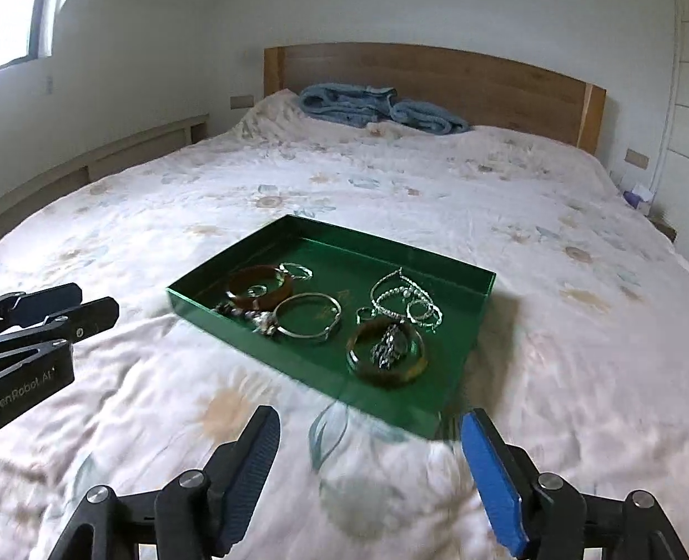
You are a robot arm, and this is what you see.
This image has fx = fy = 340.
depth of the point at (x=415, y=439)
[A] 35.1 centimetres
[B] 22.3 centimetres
B
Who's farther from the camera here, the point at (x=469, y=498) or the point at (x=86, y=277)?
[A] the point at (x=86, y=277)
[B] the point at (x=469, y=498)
A
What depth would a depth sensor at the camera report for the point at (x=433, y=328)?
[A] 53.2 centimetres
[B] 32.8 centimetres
B
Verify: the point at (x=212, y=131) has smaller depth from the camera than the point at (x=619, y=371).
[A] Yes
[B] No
B
